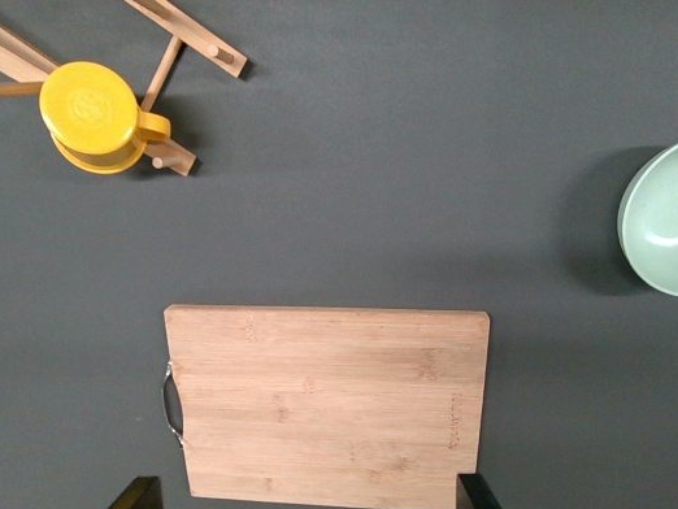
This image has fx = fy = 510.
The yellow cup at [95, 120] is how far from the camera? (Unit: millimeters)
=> Roughly 371 mm
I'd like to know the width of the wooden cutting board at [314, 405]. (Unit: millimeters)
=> Roughly 324 mm
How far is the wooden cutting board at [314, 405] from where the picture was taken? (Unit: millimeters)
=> Roughly 540 mm
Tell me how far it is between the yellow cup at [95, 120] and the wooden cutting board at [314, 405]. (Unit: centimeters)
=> Roughly 33.2 cm
